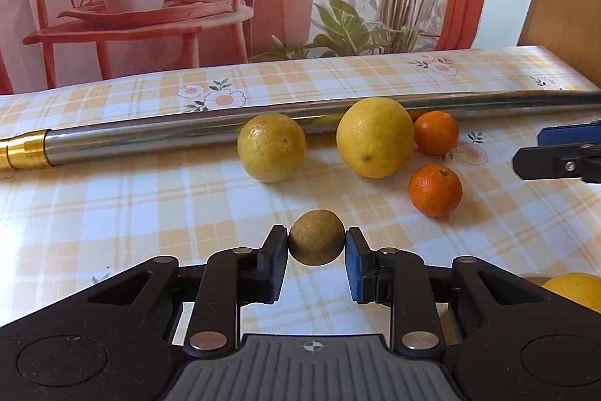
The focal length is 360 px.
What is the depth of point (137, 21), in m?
0.57
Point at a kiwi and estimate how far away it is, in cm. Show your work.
Pixel: (317, 244)
Endpoints: (316, 209), (316, 265)
Apparent span = 265 - 209 = 56 px
True span ≈ 2.4 cm
Distance from the camera = focal length × true span / apparent span = 360 × 2.4 / 56 = 15.4 cm
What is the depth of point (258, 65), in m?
0.40
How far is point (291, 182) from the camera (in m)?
0.25
